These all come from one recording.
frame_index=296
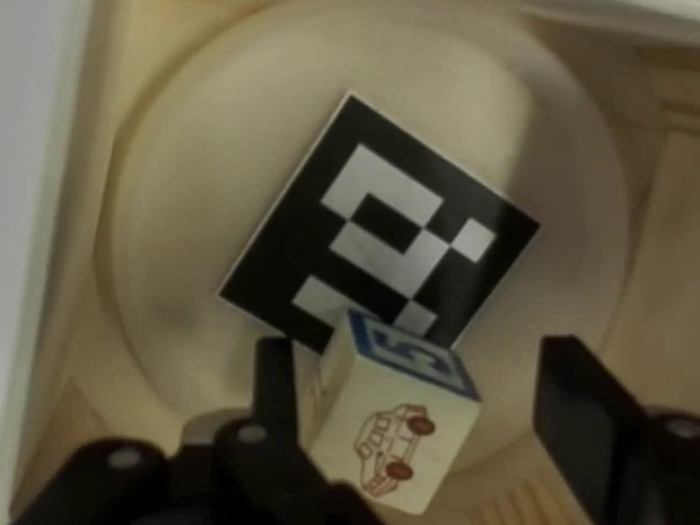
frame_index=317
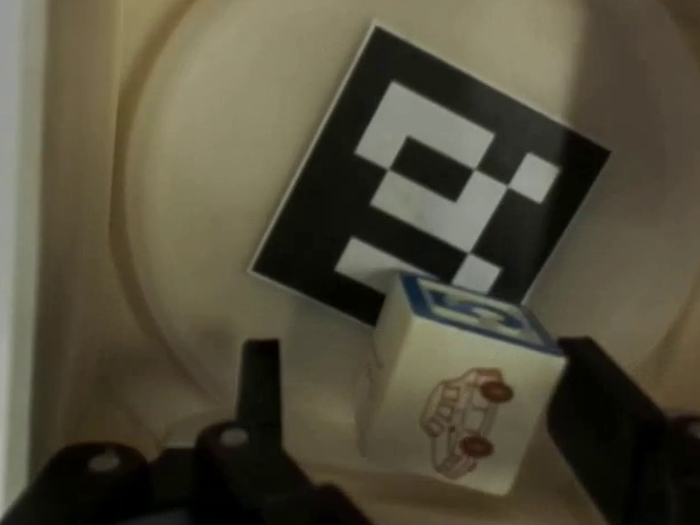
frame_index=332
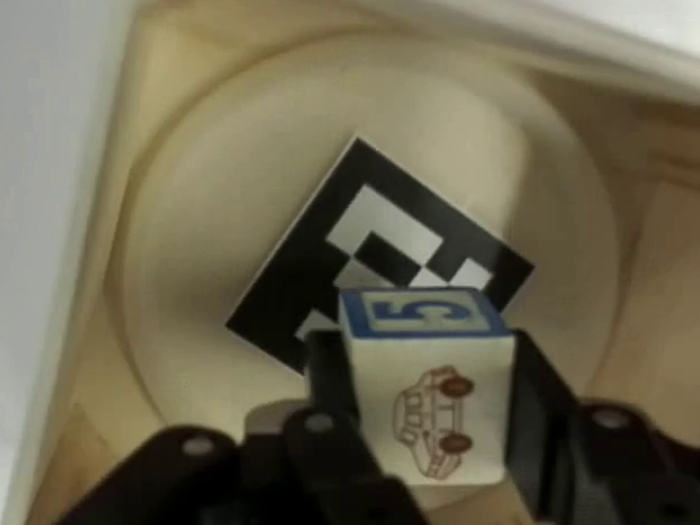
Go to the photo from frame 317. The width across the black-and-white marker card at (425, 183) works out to 2.1 inches.
